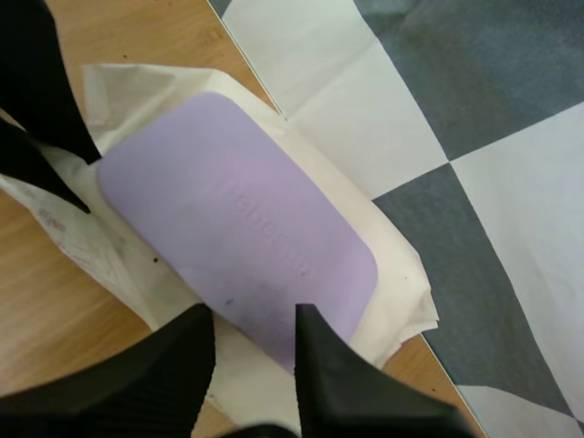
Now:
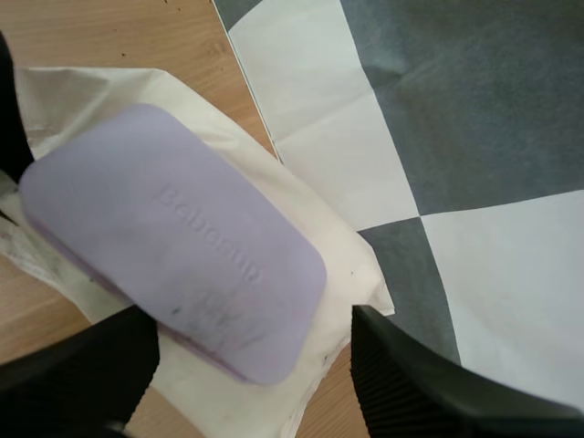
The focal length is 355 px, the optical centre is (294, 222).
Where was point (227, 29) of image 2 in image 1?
[220, 15]
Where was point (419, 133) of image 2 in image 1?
[433, 71]
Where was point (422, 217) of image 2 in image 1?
[451, 162]
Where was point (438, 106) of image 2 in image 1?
[449, 35]
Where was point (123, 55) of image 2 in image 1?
[125, 56]
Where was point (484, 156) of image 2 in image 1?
[509, 74]
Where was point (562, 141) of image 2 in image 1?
out of view
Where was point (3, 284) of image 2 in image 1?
[46, 291]
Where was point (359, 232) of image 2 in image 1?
[388, 193]
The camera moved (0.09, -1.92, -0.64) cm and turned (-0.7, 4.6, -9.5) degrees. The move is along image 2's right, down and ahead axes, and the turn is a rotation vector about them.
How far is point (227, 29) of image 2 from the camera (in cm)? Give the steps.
Match in image 1: (220, 15)
Lens distortion: small
With the camera's turn undone = (220, 15) rotated by (0.7, -4.6, 9.5) degrees = (226, -6)
Parallax in y = -6 - 29 = -35 px
Pixels from centre = -6 - 222 = -228 px
Depth = (focal length * move down - pixels from centre * move ahead) / parallax = (355 * (-1.92) - (-228) * (-0.64)) / (-35) = (-681.6 - 145.92) / (-35) = -827.52 / (-35) = 23.6 cm
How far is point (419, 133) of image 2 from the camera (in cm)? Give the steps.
Match in image 1: (433, 71)
Lens distortion: small
With the camera's turn undone = (433, 71) rotated by (0.7, -4.6, 9.5) degrees = (424, 93)
Parallax in y = 93 - 133 = -40 px
Pixels from centre = 93 - 222 = -129 px
Depth = (focal length * move down - pixels from centre * move ahead) / parallax = (355 * (-1.92) - (-129) * (-0.64)) / (-40) = (-681.6 - 82.56) / (-40) = -764.16 / (-40) = 19.1 cm
